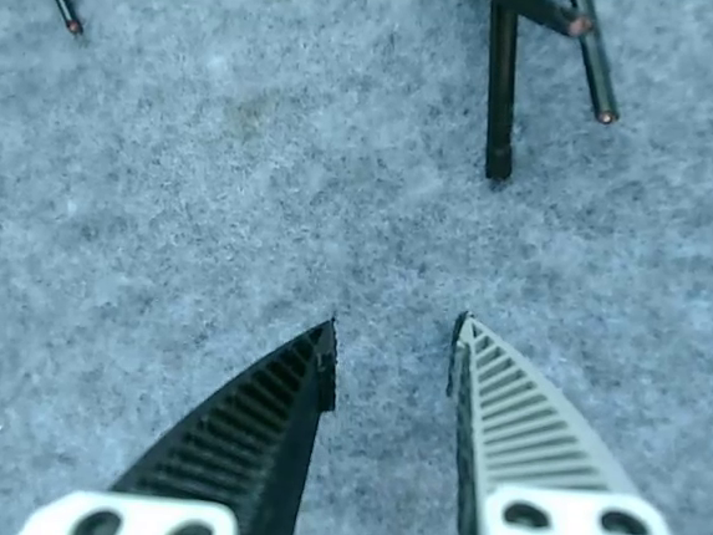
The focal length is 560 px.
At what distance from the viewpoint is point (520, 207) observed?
0.387ft

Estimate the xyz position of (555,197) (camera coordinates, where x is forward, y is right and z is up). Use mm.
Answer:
(116, 41, 15)

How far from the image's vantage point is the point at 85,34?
0.465ft

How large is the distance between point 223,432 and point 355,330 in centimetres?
4.3

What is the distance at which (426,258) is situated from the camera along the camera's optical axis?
12.3cm

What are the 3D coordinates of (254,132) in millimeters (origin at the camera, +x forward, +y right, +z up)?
(132, -24, 32)

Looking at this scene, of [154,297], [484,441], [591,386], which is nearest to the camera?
[484,441]

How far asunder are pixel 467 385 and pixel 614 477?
2.9 cm

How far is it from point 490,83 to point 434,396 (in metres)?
0.067

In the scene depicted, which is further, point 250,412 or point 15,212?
point 15,212

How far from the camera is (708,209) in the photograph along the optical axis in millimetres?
109

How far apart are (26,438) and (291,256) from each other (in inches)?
3.44

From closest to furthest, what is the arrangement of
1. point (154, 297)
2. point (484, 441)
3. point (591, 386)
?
point (484, 441)
point (591, 386)
point (154, 297)

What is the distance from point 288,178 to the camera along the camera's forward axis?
0.427 feet

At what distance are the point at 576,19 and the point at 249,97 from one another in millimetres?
75

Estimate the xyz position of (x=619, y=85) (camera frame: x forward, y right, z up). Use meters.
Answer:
(0.113, 0.053, 0.037)

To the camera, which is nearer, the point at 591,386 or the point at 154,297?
the point at 591,386

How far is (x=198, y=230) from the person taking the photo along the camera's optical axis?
0.446ft

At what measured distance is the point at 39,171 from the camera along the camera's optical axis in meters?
0.146

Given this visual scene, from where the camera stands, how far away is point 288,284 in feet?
0.429

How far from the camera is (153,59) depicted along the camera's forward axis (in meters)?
0.137

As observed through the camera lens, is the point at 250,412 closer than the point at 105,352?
Yes

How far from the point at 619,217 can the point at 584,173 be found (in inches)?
0.44
